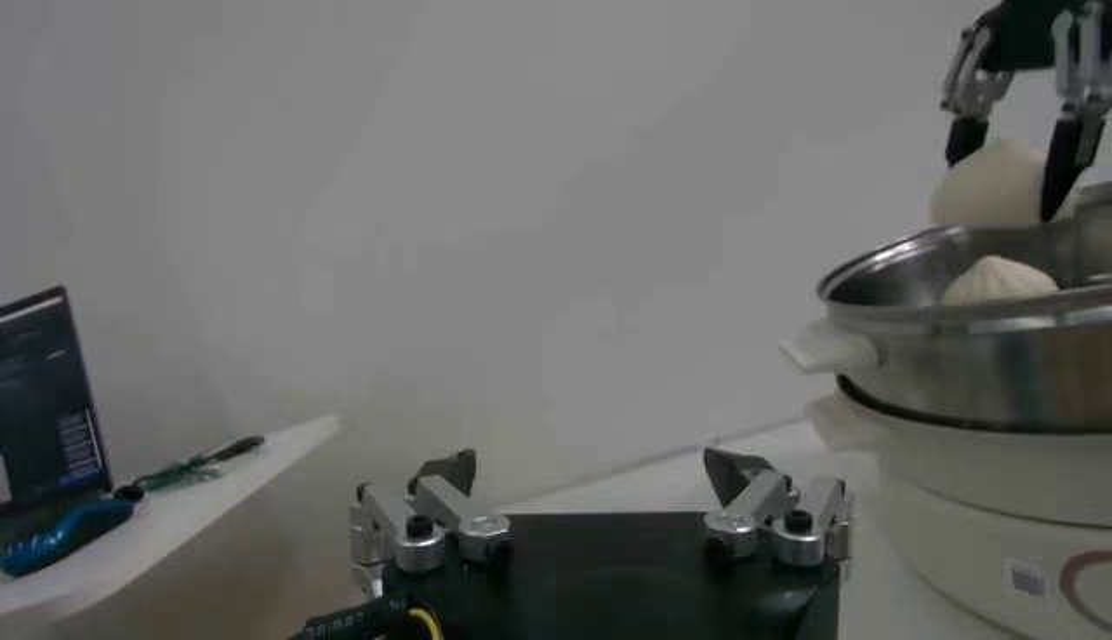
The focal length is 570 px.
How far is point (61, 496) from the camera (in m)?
0.656
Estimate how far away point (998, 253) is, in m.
0.480
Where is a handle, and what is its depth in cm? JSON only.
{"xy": [827, 350], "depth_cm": 37.7}
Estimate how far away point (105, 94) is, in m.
0.759
